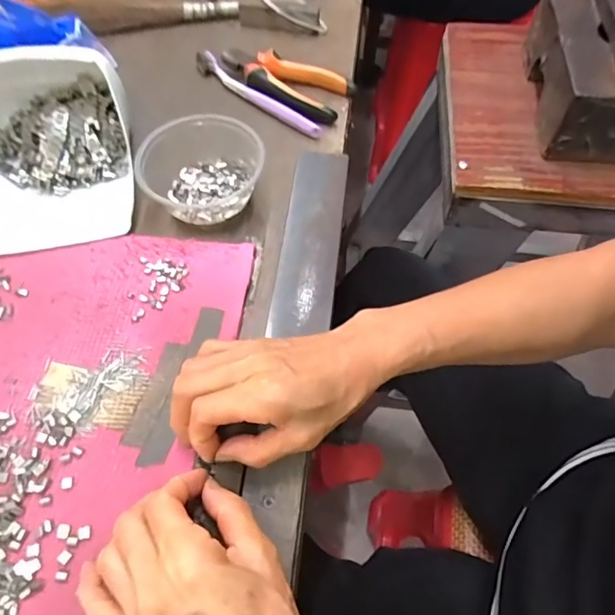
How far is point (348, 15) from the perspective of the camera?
603 mm

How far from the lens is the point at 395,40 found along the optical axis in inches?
48.97

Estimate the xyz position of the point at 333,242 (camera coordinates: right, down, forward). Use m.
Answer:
(0.023, -0.057, 0.422)

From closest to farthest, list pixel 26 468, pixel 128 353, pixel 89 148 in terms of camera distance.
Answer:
pixel 26 468 < pixel 128 353 < pixel 89 148

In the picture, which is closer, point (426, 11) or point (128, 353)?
point (128, 353)

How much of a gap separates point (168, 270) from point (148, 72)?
298 mm

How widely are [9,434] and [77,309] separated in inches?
4.03

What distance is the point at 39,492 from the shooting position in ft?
1.025

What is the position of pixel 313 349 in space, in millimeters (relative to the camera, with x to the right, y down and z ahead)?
(4, 26, 302)

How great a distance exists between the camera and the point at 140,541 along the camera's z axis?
9.85 inches

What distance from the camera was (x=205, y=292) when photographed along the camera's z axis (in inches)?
15.33

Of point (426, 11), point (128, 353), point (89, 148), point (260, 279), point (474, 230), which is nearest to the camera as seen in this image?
point (128, 353)

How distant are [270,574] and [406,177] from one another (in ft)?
2.630

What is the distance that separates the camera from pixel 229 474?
31.1cm

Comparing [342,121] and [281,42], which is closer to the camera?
[342,121]

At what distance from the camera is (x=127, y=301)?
0.385m

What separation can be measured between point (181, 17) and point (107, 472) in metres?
0.530

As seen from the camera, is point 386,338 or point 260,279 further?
point 260,279

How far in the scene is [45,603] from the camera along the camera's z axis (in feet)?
0.931

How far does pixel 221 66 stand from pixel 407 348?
398mm

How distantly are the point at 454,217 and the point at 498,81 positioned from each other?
0.632 feet

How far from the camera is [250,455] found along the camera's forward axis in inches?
11.71

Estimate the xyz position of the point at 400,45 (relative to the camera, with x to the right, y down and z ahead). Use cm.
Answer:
(23.9, -67.1, 123.7)
